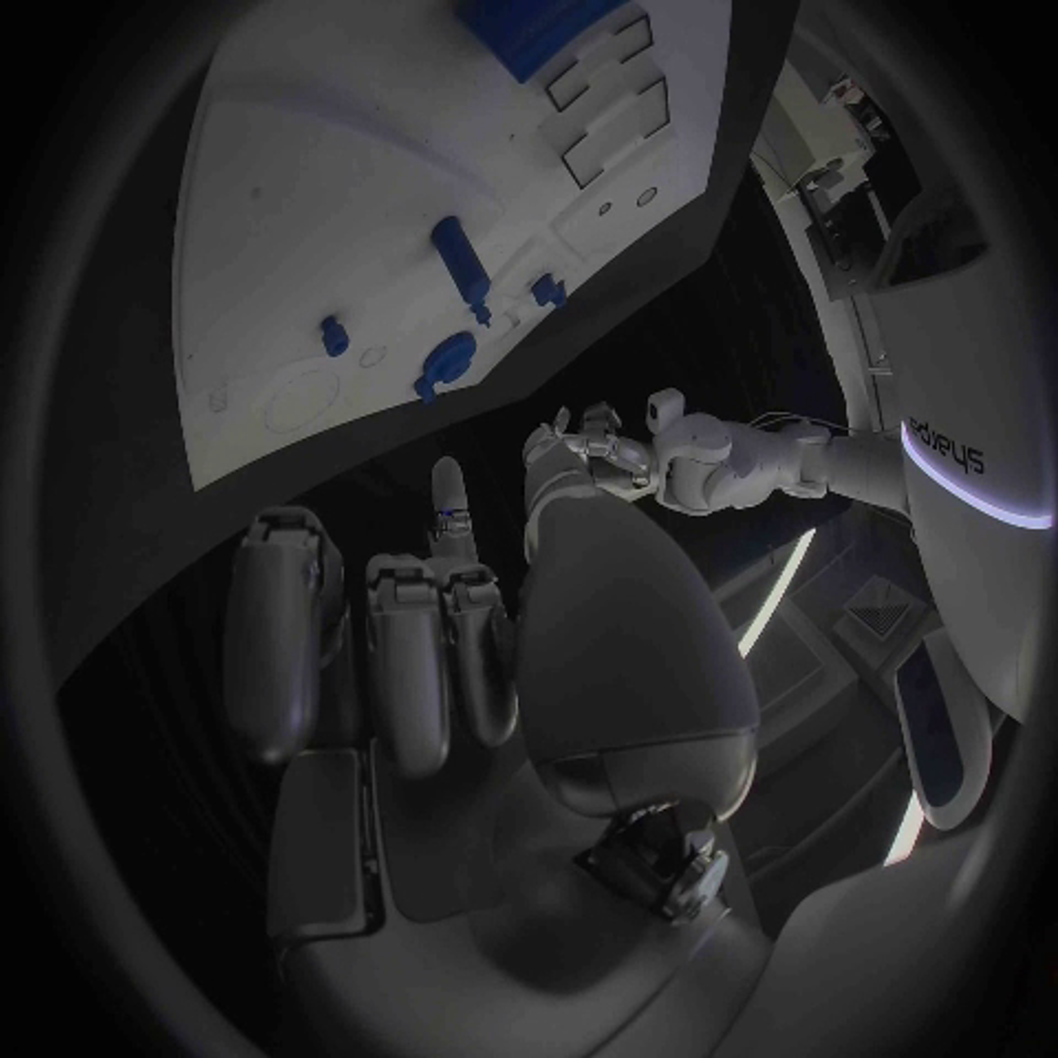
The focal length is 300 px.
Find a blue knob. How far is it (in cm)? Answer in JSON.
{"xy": [450, 362], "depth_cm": 27.0}
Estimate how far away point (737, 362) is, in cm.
103.9
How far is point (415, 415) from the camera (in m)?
0.399
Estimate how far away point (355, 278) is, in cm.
11.1
